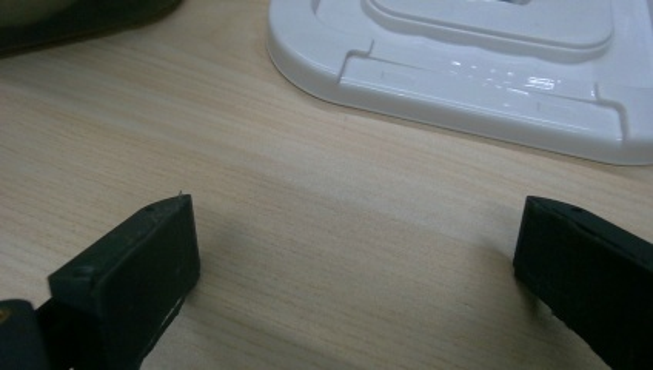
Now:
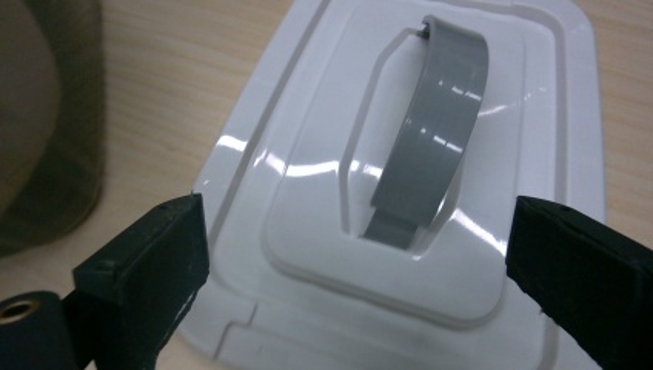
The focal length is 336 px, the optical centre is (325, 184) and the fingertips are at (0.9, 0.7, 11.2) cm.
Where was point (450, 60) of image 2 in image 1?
out of view
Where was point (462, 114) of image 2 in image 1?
out of view
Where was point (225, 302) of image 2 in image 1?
[341, 38]
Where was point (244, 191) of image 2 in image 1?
out of view
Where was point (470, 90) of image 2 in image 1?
out of view
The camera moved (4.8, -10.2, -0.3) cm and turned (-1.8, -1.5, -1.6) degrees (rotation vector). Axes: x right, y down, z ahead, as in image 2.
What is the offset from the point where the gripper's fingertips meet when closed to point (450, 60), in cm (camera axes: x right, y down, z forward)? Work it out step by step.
Same point in image 1: out of view, so can't triangulate
Depth ≈ 13.2 cm
Right of the camera = (x - centre x) * depth / focal length = (450 - 325) * 13.2 / 336 = 4.9 cm
Down from the camera = (y - centre y) * depth / focal length = (60 - 184) * 13.2 / 336 = -4.9 cm
Offset = (right, down, depth) - fingertips = (4.9, -4.9, 13.2) - (0.9, 0.7, 11.2) = (4.0, -5.6, 2.0) cm
Between the fingers? no
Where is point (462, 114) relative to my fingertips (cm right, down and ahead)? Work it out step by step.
Same point in image 1: out of view, so can't triangulate
Depth ≈ 12.2 cm
Right of the camera = (x - centre x) * depth / focal length = (462 - 325) * 12.2 / 336 = 5.0 cm
Down from the camera = (y - centre y) * depth / focal length = (114 - 184) * 12.2 / 336 = -2.5 cm
Offset = (right, down, depth) - fingertips = (5.0, -2.5, 12.2) - (0.9, 0.7, 11.2) = (4.1, -3.2, 1.0) cm
Between the fingers? no
